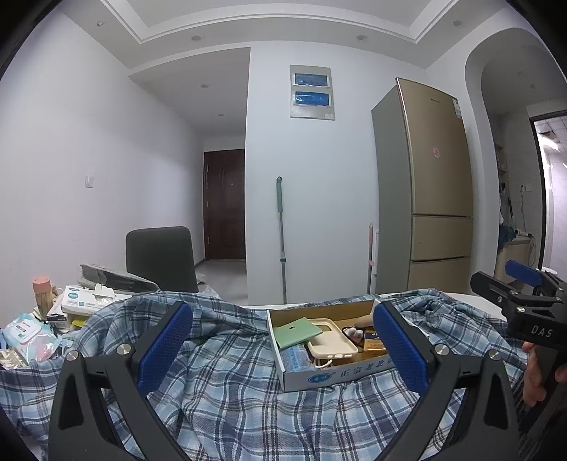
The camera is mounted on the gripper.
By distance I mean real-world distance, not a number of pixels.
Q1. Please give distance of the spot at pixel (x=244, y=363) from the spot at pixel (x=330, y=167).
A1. 1.39 meters.

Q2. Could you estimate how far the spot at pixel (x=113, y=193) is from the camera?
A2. 1.50 meters.

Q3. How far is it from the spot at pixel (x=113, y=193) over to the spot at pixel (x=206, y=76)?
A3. 1.53 meters.

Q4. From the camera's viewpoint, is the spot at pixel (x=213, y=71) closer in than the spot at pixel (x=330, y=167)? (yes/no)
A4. No.

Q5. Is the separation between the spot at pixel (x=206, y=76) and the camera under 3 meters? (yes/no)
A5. Yes.

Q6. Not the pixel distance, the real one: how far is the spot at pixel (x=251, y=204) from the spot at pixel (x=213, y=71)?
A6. 1.58 meters.

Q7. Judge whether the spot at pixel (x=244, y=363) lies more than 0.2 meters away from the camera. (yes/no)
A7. Yes.

